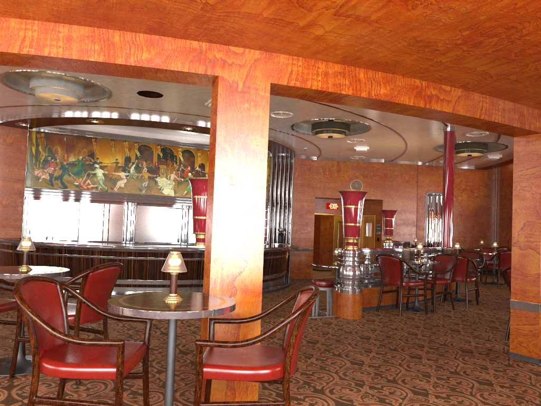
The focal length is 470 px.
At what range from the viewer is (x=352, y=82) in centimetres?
325

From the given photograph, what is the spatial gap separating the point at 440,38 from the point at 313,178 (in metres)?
11.1

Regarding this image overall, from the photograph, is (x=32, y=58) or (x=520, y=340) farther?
(x=520, y=340)

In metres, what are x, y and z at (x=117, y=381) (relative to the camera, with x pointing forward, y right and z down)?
(2.13, -0.70, 0.78)

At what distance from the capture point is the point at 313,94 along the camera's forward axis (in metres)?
3.28

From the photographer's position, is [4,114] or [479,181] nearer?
[4,114]

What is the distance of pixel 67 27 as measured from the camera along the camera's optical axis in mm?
2735

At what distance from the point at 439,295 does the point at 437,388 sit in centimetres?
505

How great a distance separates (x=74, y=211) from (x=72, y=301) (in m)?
3.43

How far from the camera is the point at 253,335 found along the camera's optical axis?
2969 millimetres

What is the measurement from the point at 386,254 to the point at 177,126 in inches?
214

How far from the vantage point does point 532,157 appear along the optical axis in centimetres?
426

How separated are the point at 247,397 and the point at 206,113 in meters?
6.71

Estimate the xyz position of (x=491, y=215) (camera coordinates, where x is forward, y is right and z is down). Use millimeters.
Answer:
(14588, 6868, 200)

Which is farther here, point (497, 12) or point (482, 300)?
point (482, 300)

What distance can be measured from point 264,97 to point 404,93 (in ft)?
3.61

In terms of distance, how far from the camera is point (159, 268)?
366 inches

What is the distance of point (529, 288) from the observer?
4.23 m

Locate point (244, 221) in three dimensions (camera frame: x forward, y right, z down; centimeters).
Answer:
(297, -17, 8)

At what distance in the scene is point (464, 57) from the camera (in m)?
3.00

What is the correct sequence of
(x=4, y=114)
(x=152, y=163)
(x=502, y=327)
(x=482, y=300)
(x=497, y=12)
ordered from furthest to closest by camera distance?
(x=152, y=163) > (x=4, y=114) > (x=482, y=300) > (x=502, y=327) > (x=497, y=12)

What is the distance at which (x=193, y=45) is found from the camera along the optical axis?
9.53ft

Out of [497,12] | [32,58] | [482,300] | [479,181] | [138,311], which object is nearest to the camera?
[138,311]
